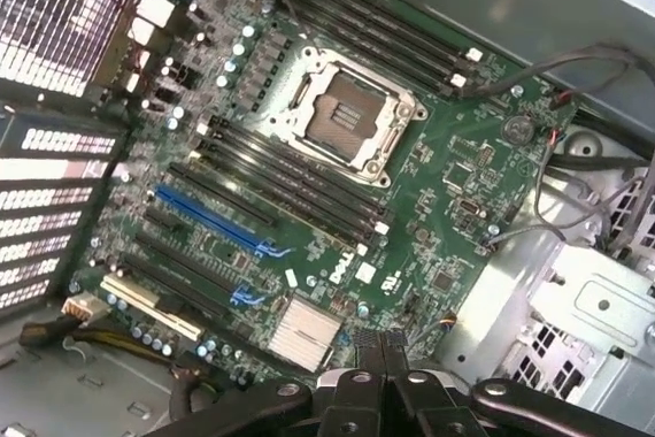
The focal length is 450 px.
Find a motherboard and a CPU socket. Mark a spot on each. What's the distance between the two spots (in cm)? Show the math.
Motherboard: at (310, 192), depth ≈ 33.9 cm
CPU socket: at (347, 117), depth ≈ 33.3 cm
Offset across the image ≈ 6.1 cm
Depth offset = 33.9 - 33.3 = 0.6 cm
Total distance = √(offset across the image² + depth offset²) = √(6.1² + 0.6²) = 6.1 cm
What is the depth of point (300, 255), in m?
0.34
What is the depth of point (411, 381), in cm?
11.2
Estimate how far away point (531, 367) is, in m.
0.33
